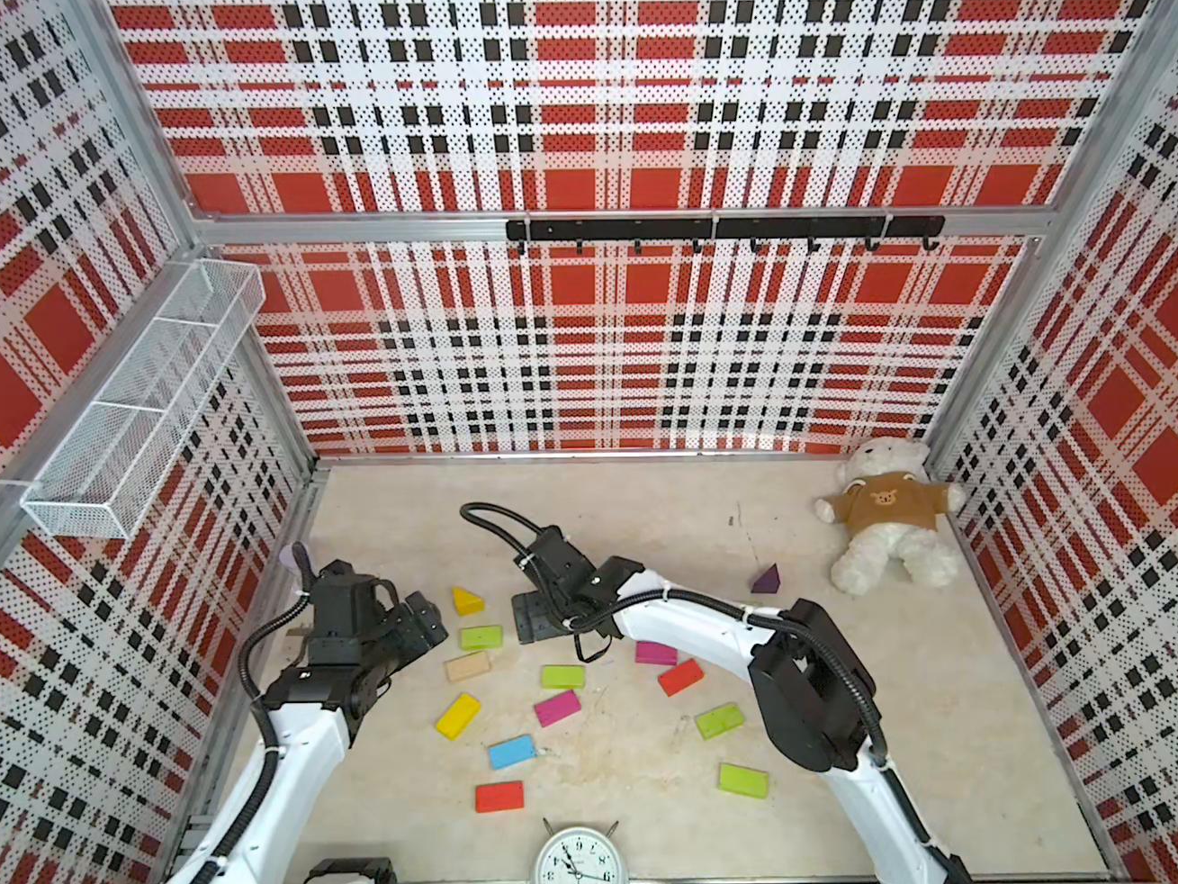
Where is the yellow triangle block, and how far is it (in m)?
(465, 603), 1.024 m
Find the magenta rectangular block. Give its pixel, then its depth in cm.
(551, 711), 91.9 cm
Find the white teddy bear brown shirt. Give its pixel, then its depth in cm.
(892, 509), 105.8 cm
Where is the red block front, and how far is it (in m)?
(498, 797), 0.848 m
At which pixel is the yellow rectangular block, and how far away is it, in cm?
(464, 709), 91.6 cm
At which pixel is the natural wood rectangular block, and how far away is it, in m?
(472, 664), 0.966 m
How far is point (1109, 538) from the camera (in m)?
0.850
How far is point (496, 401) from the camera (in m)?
1.203
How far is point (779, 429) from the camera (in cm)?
126.0
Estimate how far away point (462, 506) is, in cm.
82.6
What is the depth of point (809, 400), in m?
1.205
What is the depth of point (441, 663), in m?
0.968
